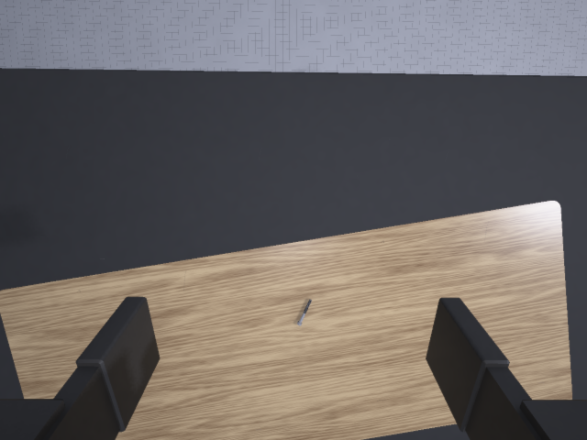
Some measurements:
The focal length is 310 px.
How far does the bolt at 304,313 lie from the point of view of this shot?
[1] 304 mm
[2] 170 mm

[1]

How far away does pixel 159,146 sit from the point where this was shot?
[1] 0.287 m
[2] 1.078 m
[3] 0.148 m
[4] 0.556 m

[1]

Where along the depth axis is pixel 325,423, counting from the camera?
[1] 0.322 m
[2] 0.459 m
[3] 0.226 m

[1]

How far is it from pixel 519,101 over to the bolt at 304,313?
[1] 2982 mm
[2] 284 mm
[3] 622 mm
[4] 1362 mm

[2]

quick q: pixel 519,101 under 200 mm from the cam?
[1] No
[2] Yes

[1]

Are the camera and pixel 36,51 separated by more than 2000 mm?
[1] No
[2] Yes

[1]

